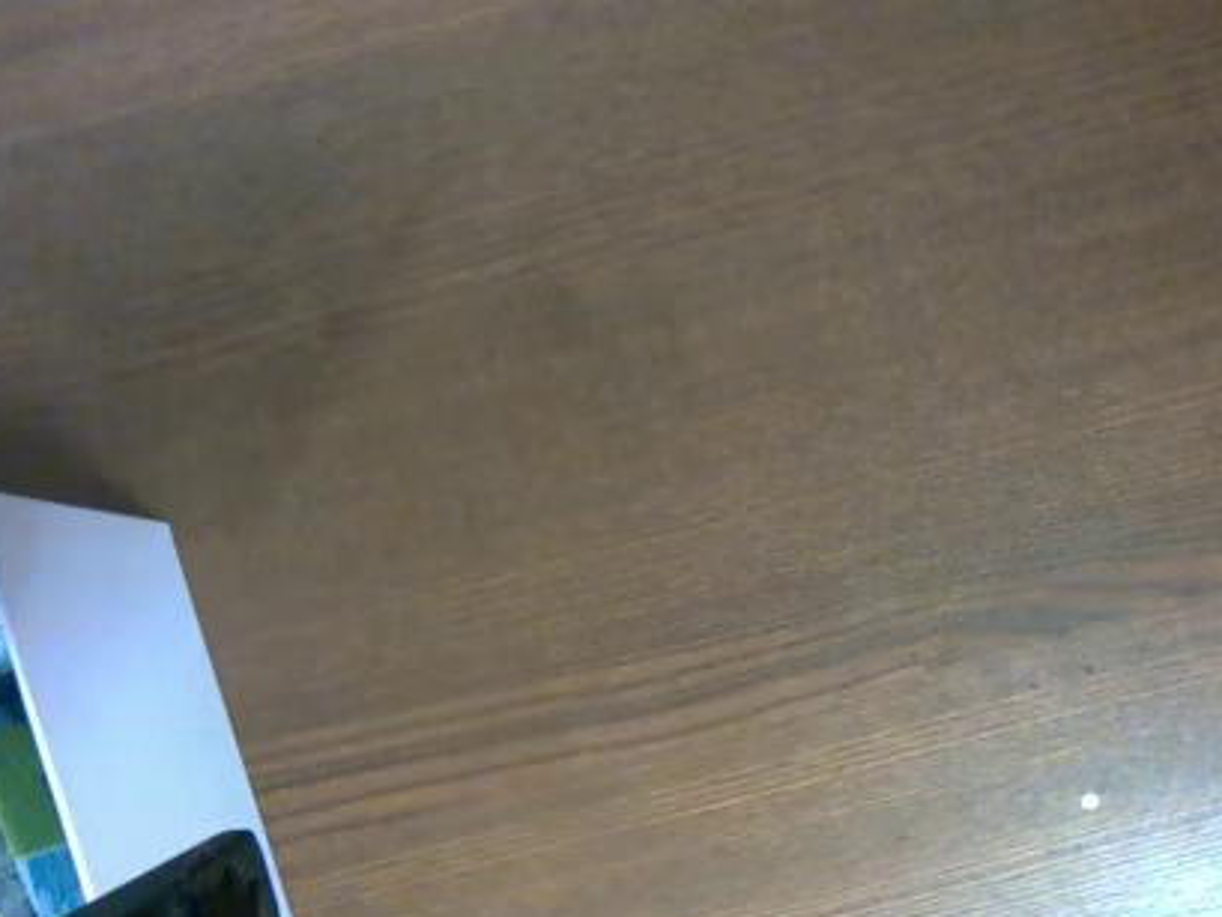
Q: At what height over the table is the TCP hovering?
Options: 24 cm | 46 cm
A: 24 cm
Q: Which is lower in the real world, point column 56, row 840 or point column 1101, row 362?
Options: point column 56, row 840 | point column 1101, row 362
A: point column 1101, row 362
